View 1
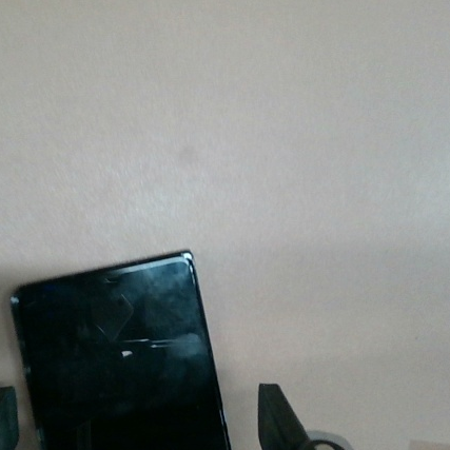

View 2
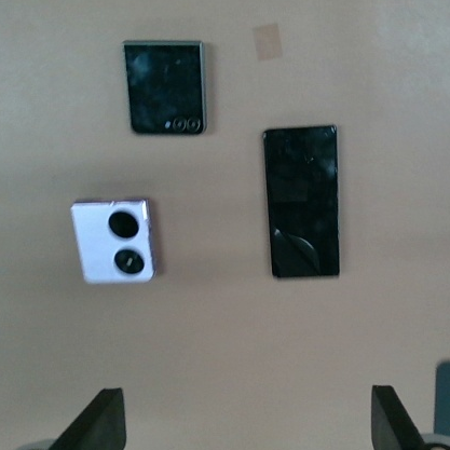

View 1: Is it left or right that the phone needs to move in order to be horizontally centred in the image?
Right
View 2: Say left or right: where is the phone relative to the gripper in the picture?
Right
